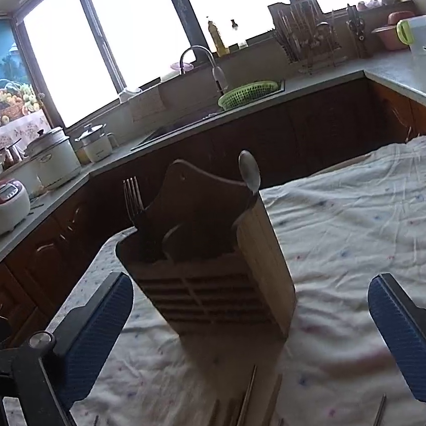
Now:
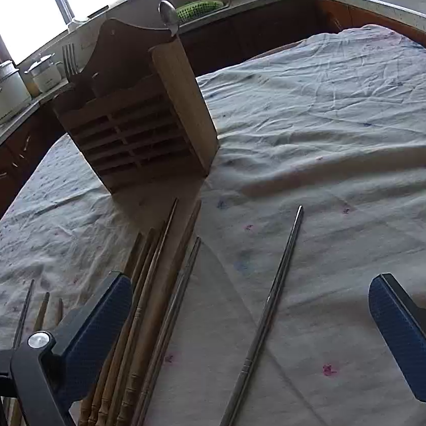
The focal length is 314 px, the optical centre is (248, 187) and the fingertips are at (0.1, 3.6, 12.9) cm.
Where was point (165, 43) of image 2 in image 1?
[248, 210]
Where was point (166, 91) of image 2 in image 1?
[250, 270]
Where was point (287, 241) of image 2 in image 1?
out of view
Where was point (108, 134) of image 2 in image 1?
[181, 293]
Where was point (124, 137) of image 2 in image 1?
[199, 299]
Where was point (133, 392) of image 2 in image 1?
out of view
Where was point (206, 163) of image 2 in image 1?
[286, 327]
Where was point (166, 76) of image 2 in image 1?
[250, 253]
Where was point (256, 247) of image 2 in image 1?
out of view
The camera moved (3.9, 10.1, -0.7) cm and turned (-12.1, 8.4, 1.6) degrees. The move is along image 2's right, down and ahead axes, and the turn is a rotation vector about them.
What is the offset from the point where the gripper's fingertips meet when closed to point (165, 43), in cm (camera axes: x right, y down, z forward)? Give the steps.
Same point in image 1: (248, 210)
Lens distortion: too large to triangulate
Estimated depth ~ 26.7 cm
Right of the camera ~ -7.8 cm
Down from the camera ~ -13.5 cm
Offset = (right, down, depth) - fingertips = (-7.8, -13.5, 26.7) - (0.1, 3.6, 12.9) = (-7.9, -17.1, 13.8) cm
Between the fingers? no
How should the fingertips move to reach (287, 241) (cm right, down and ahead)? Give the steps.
Same point in image 1: out of view, so can't triangulate
Estimated depth ~ 22.0 cm
Right of the camera = (x - centre x) * depth / focal length = (287 - 248) * 22.0 / 314 = 2.7 cm
Down from the camera = (y - centre y) * depth / focal length = (241 - 187) * 22.0 / 314 = 3.8 cm
Offset = (right, down, depth) - fingertips = (2.7, 3.8, 22.0) - (0.1, 3.6, 12.9) = (2.6, 0.2, 9.1) cm
Between the fingers? no
